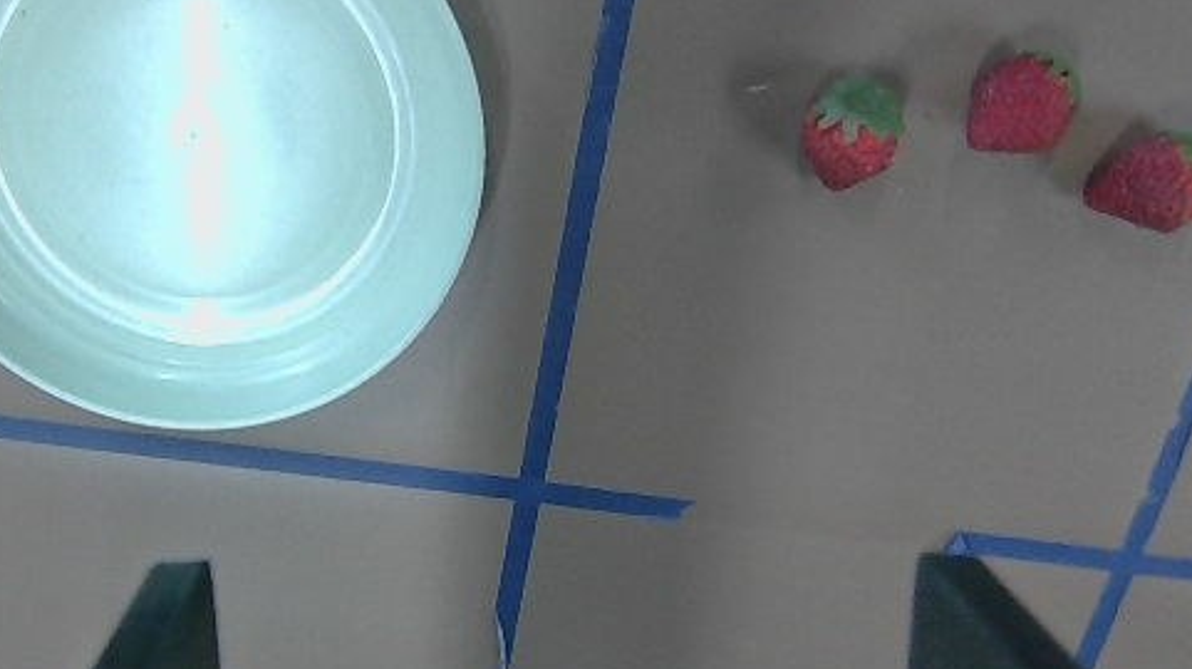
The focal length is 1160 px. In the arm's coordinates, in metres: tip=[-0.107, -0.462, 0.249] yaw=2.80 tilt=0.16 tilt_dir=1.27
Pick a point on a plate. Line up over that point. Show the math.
Plate: pixel (174, 135)
Where the gripper would land: (521, 151)
Gap right in the image: about -0.115 m
Gap up in the image: about 0.009 m
Image right, in the arm's axes = (cos(yaw), sin(yaw)) = (cos(2.80), sin(2.80)) = (-0.942, 0.335)
Image up, in the arm's axes = (-sin(yaw), cos(yaw)) = (-0.335, -0.942)
Move = gap right * image right + gap up * image up = -0.115 * (-0.942, 0.335) + 0.009 * (-0.335, -0.942) = (0.105, -0.047) m
Target = tip + move = (-0.107, -0.462) + (0.105, -0.047) = (-0.002, -0.509) m
Length of the move = sqrt(0.105^2 + (-0.047)^2) = 0.115 m
Lined up before moving (within 0.02 m)? 0.115 >= 0.02, so no
